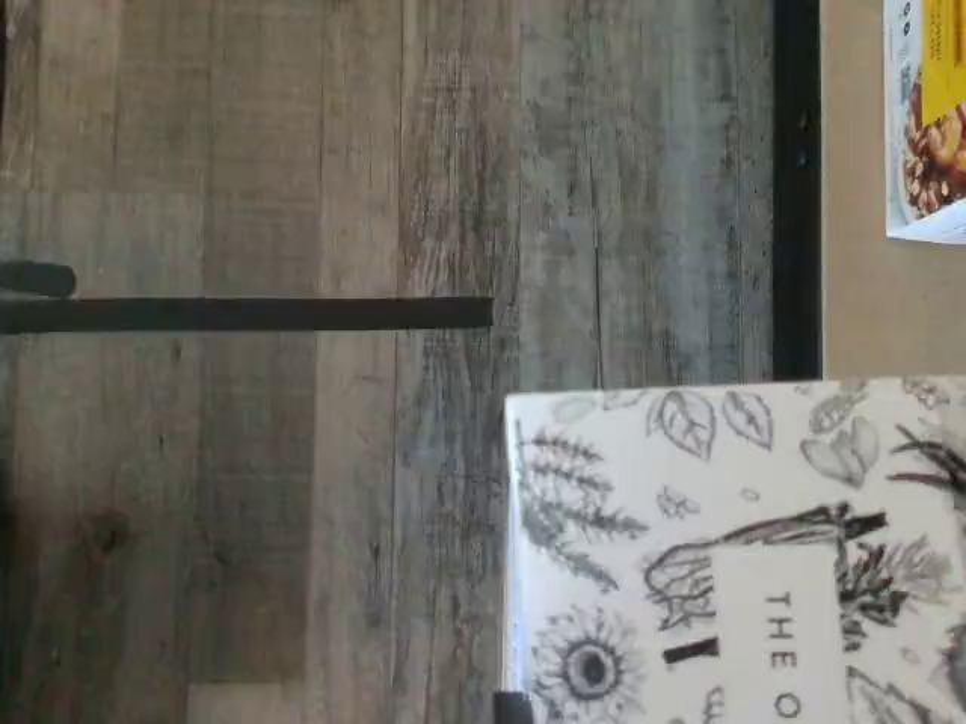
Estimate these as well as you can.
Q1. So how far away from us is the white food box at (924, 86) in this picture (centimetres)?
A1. It's roughly 44 centimetres from the lens.

